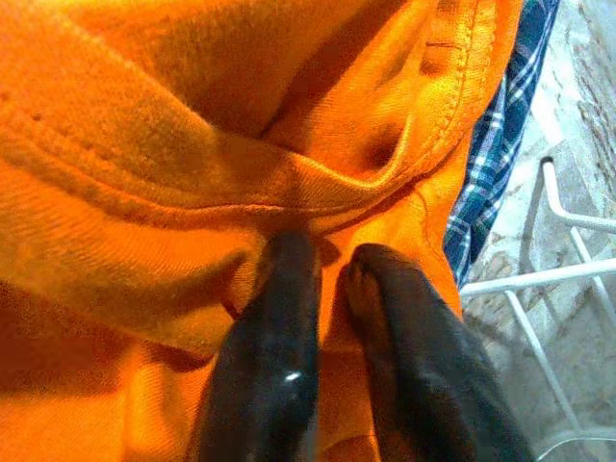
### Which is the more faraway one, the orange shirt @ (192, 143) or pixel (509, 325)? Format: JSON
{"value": "pixel (509, 325)"}

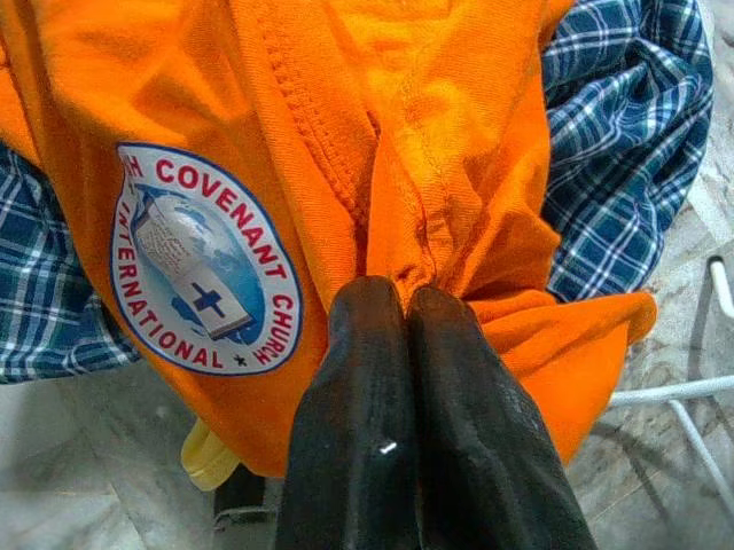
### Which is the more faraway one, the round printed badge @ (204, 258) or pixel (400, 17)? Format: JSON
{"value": "round printed badge @ (204, 258)"}

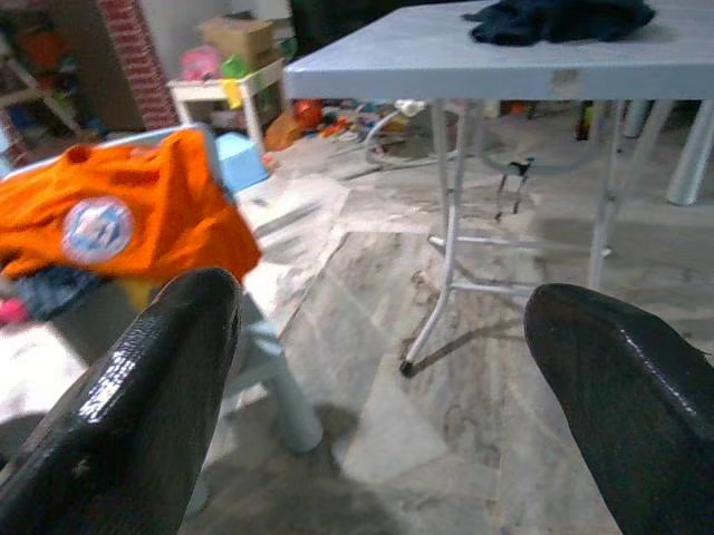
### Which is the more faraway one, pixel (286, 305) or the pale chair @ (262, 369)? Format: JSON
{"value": "pixel (286, 305)"}

